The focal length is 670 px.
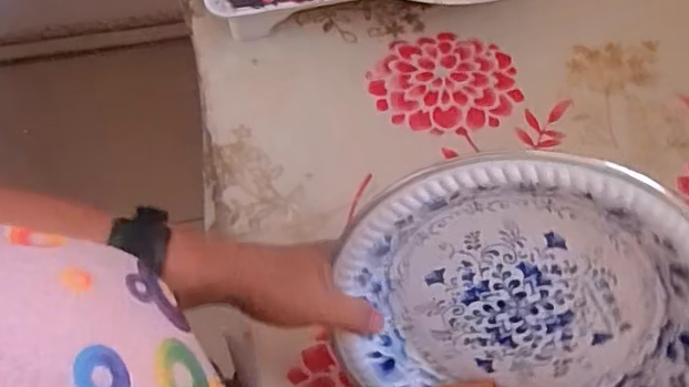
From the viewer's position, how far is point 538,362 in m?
0.461

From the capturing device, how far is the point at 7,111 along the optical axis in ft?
5.856

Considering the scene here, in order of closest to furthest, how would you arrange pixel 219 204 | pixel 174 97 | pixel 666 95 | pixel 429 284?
1. pixel 429 284
2. pixel 219 204
3. pixel 666 95
4. pixel 174 97

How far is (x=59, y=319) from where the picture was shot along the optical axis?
269 mm

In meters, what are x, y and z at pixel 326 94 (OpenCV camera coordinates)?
(-0.019, -0.103, 0.692)

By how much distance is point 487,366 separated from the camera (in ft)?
1.555

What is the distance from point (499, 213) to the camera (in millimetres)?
408

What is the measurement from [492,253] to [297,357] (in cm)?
21.1

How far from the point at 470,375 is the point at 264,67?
0.392 metres

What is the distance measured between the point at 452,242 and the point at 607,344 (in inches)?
4.90

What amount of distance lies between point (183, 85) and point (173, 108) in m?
0.072

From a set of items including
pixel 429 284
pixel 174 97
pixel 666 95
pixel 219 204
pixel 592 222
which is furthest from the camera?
pixel 174 97

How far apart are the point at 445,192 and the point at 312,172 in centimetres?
28.8

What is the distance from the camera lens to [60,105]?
1.814 meters

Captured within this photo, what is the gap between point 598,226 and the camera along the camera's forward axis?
0.395 m

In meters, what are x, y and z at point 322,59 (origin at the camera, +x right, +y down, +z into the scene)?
(-0.023, -0.144, 0.709)

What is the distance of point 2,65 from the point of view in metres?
1.729

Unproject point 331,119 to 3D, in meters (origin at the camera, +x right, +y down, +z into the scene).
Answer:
(-0.013, -0.076, 0.679)

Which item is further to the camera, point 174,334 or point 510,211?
point 510,211

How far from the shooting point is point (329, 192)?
64.6 centimetres

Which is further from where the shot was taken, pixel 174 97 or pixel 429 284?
pixel 174 97

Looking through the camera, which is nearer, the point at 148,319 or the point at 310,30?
the point at 148,319

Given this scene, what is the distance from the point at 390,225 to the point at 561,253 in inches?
4.29
